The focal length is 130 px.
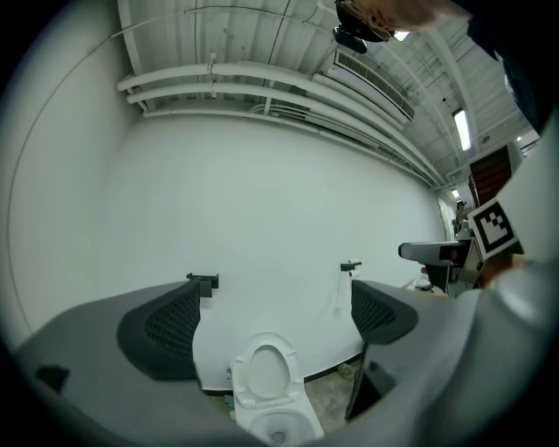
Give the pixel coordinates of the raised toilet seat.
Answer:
[238,376]

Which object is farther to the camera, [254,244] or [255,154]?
[255,154]

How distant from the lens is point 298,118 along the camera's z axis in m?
1.215

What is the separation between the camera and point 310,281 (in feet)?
3.026

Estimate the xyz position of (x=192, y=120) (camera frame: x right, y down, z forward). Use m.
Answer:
(-0.862, -1.025, 0.978)

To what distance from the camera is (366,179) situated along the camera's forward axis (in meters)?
1.403

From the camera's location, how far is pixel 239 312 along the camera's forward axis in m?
0.746

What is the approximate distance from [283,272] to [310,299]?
12.09 inches

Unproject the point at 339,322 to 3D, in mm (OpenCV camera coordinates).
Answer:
(517, 860, 896)

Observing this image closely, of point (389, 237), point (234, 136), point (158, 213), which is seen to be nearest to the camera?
point (158, 213)

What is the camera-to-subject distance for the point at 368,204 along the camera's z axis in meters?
1.296

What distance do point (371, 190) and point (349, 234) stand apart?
0.731m

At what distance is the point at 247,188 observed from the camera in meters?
0.964

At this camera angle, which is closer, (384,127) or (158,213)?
(158,213)

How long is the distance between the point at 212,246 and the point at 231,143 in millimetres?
884

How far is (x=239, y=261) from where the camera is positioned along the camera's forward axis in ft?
2.718

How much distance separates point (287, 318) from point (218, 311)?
47.7cm

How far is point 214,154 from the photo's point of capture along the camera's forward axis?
0.956 m
